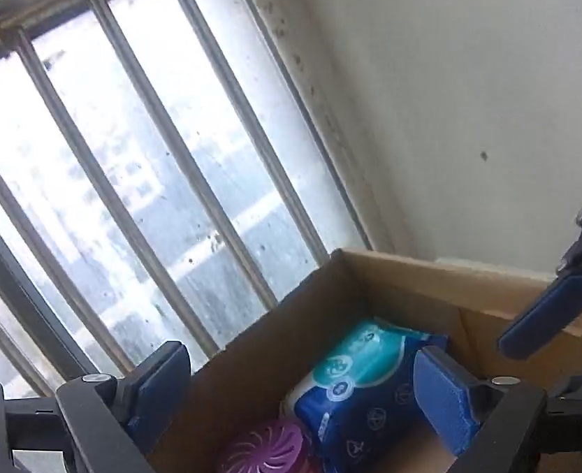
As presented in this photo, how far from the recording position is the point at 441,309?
36.4cm

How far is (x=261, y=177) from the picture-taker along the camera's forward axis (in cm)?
84.0

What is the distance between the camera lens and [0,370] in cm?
63.5

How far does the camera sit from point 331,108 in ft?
2.798

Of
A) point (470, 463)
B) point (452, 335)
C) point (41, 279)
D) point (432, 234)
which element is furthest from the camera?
point (432, 234)

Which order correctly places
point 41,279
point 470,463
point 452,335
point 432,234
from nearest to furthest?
1. point 470,463
2. point 452,335
3. point 41,279
4. point 432,234

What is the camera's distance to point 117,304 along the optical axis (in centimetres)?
74.2

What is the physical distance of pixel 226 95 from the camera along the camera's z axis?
0.779 metres

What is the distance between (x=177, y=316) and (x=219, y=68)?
14.91 inches

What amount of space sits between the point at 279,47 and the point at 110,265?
1.395ft

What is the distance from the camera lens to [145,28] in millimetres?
708

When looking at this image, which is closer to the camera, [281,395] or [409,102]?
[281,395]

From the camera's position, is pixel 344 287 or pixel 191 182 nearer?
pixel 344 287

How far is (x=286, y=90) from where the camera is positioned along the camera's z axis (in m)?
0.836

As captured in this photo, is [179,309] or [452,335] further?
[179,309]

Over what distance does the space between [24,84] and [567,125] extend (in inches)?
29.15

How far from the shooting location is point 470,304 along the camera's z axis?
13.05 inches

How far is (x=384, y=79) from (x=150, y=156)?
0.404 metres

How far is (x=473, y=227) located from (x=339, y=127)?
293mm

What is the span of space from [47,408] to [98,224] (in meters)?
0.669

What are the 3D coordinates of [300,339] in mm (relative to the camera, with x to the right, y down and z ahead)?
(8, 82, 410)

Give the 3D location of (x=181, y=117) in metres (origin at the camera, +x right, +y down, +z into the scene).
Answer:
(-0.163, -0.177, 0.756)

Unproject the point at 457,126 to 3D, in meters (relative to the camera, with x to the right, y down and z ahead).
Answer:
(0.263, -0.173, 0.790)
